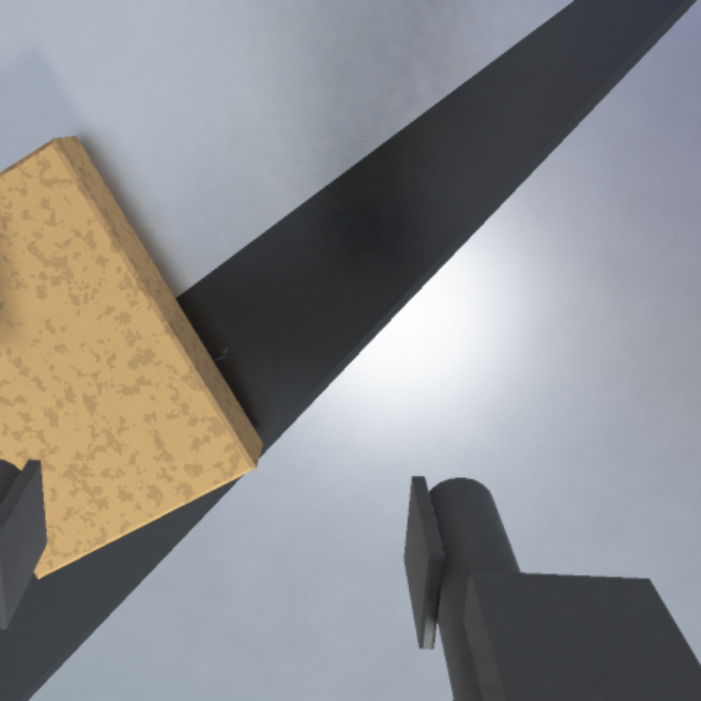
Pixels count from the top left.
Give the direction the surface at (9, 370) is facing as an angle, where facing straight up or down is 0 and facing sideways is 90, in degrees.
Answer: 0
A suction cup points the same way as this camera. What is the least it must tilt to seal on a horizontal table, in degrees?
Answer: 15
